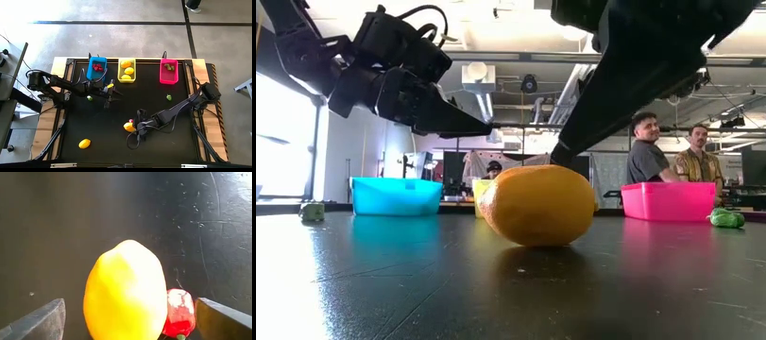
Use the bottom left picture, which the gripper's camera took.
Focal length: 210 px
right of the claw: the red pepper near (179, 313)? (Y/N)
Answer:
Y
What's the approach-axis offset to the lemon near (125, 298) from the fingertips?
Answer:
14 millimeters
Still short of the red pepper near (179, 313) after the jaws advance 10 millimeters straight ahead? (Y/N)
Answer:
Y
Where does the lemon near (125, 298) sit laterally compared with the fingertips?
Answer:
4 millimeters to the left
Please report the up or down distance, in the wrist camera image, between the gripper's pointing line and the red pepper near (179, 313).
Answer:
25 millimeters down
